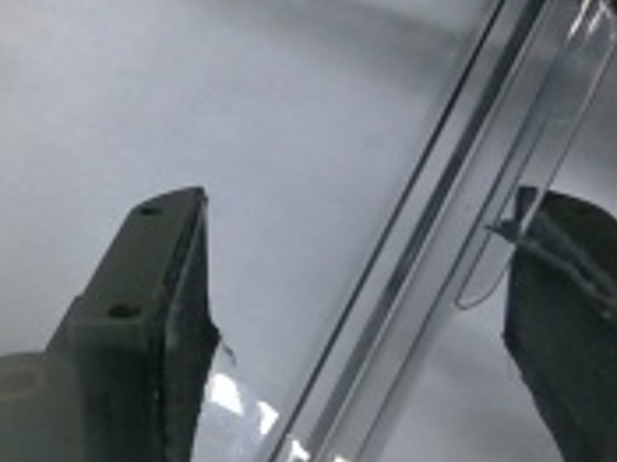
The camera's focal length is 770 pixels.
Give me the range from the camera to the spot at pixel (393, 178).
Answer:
approx. 15.0 cm
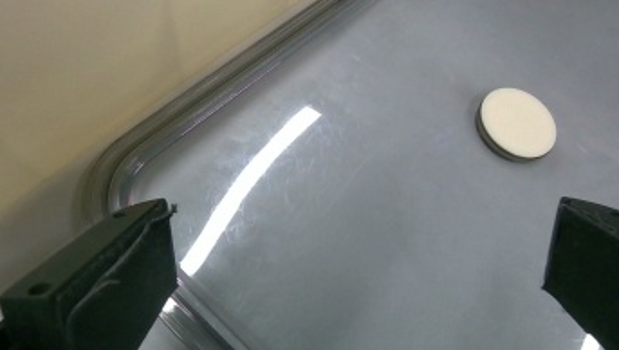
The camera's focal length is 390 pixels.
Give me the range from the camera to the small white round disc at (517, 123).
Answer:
approx. 16.8 cm
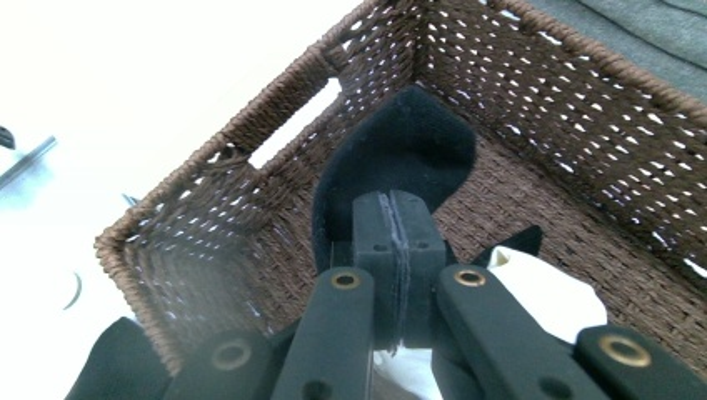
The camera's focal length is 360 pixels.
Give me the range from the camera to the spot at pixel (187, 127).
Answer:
approx. 35.1 cm
